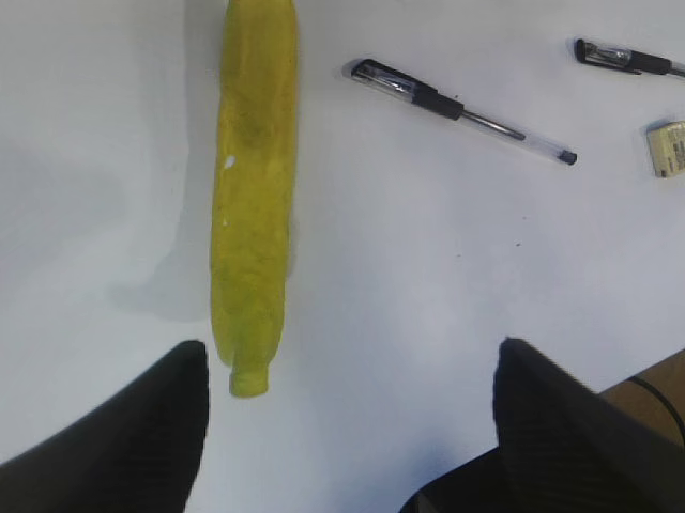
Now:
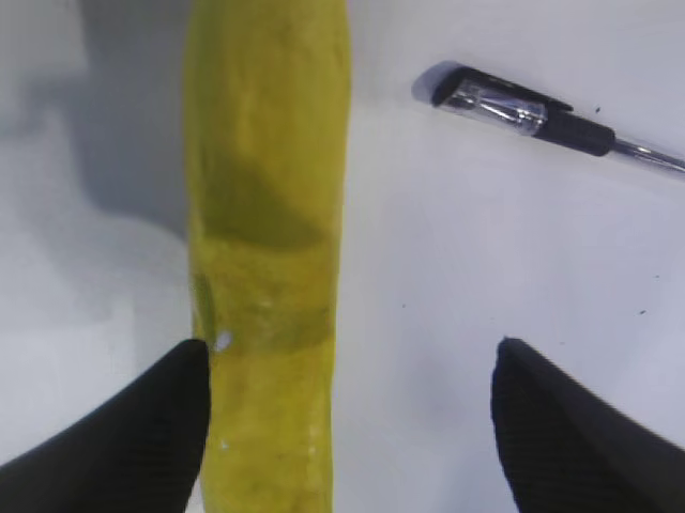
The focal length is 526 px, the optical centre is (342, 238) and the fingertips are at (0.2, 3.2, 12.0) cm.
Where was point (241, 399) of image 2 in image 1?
[236, 196]
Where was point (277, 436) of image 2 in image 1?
[255, 221]
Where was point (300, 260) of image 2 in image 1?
[272, 109]
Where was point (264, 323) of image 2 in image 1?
[252, 152]
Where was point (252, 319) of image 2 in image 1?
[245, 148]
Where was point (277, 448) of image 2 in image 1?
[254, 228]
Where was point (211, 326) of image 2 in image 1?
[224, 151]
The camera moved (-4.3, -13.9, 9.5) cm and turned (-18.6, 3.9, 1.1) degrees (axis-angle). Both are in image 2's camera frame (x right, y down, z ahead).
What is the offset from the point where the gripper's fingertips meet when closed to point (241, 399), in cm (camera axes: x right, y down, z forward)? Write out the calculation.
Same point in image 1: (236, 196)
Lens distortion: small
With the camera's turn undone = (236, 196) rotated by (18.6, -3.9, -1.1) degrees = (185, 13)
Disparity in y = 13 - 399 = -386 px
Pixels from centre = 13 - 238 = -225 px
Depth = (focal length × move down - pixels from centre × move ahead) / disparity = (526 × (-13.9) - (-225) × 9.5) / (-386) = (-7311.4 - (-2137.5)) / (-386) = -5173.9 / (-386) = 13.4 cm
Right of the camera = (x - centre x) × depth / focal length = (241 - 342) × 13.4 / 526 = -2.6 cm
Down from the camera = (y - centre y) × depth / focal length = (399 - 238) × 13.4 / 526 = 4.1 cm
Offset = (right, down, depth) - fingertips = (-2.6, 4.1, 13.4) - (0.2, 3.2, 12.0) = (-2.8, 0.9, 1.4) cm
Between the fingers? maybe
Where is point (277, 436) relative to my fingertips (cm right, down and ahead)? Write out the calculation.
Same point in image 1: (255, 221)
Lens distortion: small
With the camera's turn undone = (255, 221) rotated by (18.6, -3.9, -1.1) degrees = (208, 42)
Disparity in y = 42 - 436 = -394 px
Pixels from centre = 42 - 238 = -196 px
Depth = (focal length × move down - pixels from centre × move ahead) / disparity = (526 × (-13.9) - (-196) × 9.5) / (-394) = (-7311.4 - (-1862)) / (-394) = -5449.4 / (-394) = 13.8 cm
Right of the camera = (x - centre x) × depth / focal length = (277 - 342) × 13.8 / 526 = -1.7 cm
Down from the camera = (y - centre y) × depth / focal length = (436 - 238) × 13.8 / 526 = 5.2 cm
Offset = (right, down, depth) - fingertips = (-1.7, 5.2, 13.8) - (0.2, 3.2, 12.0) = (-1.9, 2.0, 1.8) cm
Between the fingers? no
